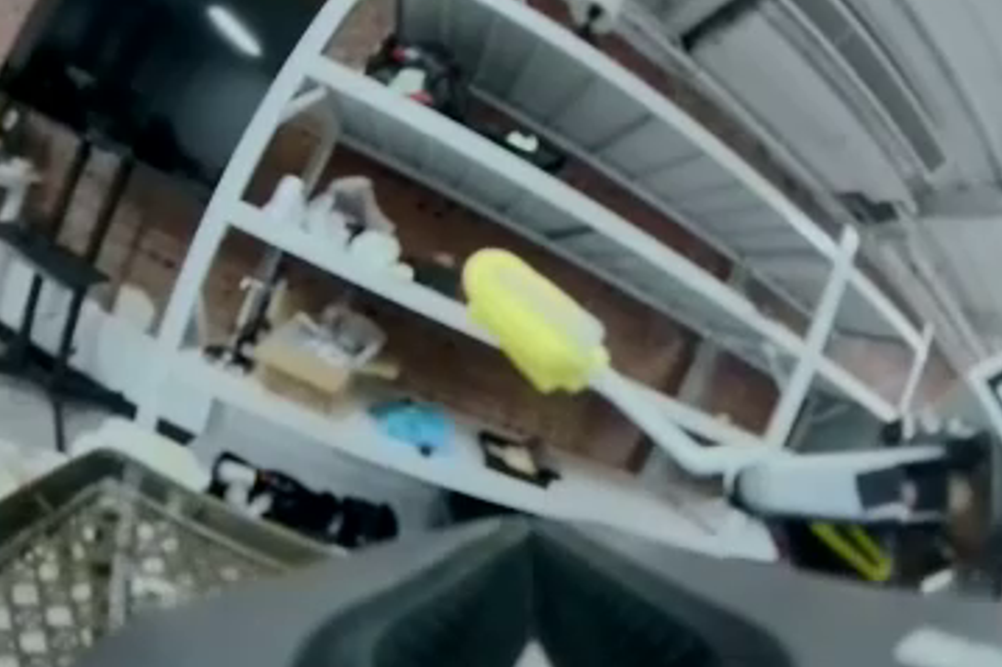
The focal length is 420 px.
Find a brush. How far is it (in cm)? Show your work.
Position in the image: (537, 322)
Edges: (465, 271), (715, 473)
Apparent size = sqrt((715 - 465)**2 + (473 - 271)**2) = 321 px
Actual size ~ 16.7 cm
Depth = focal length * actual size / apparent size = 420 * 16.7 / 321 = 21.9 cm
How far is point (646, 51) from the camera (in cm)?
175.8
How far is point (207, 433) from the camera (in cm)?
130.0
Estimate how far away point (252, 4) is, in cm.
95.8
